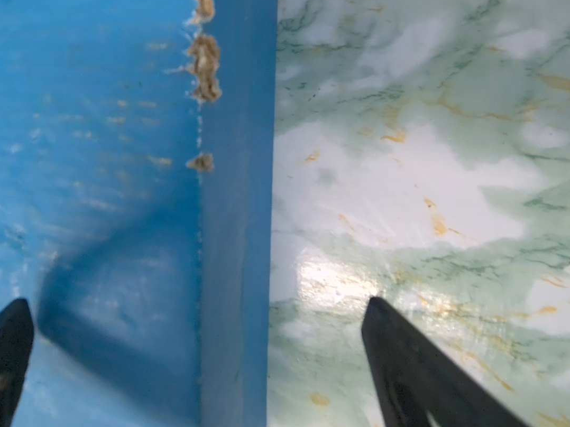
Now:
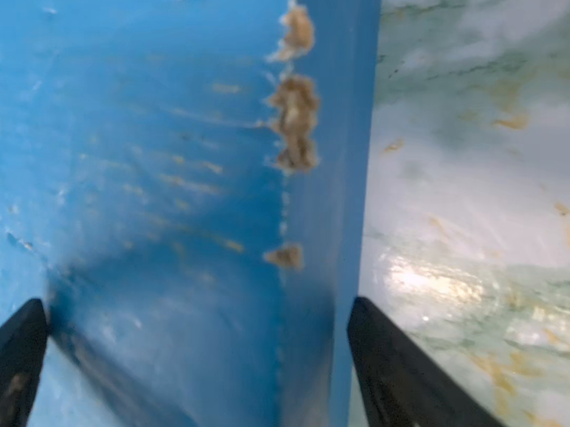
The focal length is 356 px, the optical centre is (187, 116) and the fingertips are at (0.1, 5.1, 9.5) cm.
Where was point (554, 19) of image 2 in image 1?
[421, 61]
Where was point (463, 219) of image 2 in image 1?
[363, 214]
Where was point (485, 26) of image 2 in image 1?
[376, 64]
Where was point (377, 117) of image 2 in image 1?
[299, 132]
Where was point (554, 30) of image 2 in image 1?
[421, 69]
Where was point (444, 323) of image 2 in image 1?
[351, 300]
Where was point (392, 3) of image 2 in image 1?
[311, 41]
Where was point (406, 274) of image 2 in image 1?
[322, 262]
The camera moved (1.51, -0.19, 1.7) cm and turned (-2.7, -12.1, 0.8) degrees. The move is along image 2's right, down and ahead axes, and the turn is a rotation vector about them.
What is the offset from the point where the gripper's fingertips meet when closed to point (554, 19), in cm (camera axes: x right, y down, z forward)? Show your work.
In image 1: (421, 61)
Lens distortion: small
With the camera's turn undone = (421, 61) rotated by (2.7, 12.1, -0.8) degrees = (550, 27)
Disparity in y = 27 - 19 = 8 px, too small to triangulate
Estimated depth: about 11.8 cm
Right of the camera: about 12.2 cm
Down from the camera: about -3.0 cm
From the fingertips = (right, down, depth) - fingertips = (12.2, -3.0, 11.8) - (0.1, 5.1, 9.5) = (12.1, -8.1, 2.3) cm
Between the fingers? no
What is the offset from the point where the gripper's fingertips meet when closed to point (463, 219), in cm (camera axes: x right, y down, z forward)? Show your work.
In image 1: (363, 214)
Lens distortion: small, but non-square pixels can throw off triangulation
Estimated depth: about 13.8 cm
Right of the camera: about 10.7 cm
Down from the camera: about 3.7 cm
From the fingertips = (right, down, depth) - fingertips = (10.7, 3.7, 13.8) - (0.1, 5.1, 9.5) = (10.6, -1.4, 4.3) cm
Between the fingers? no
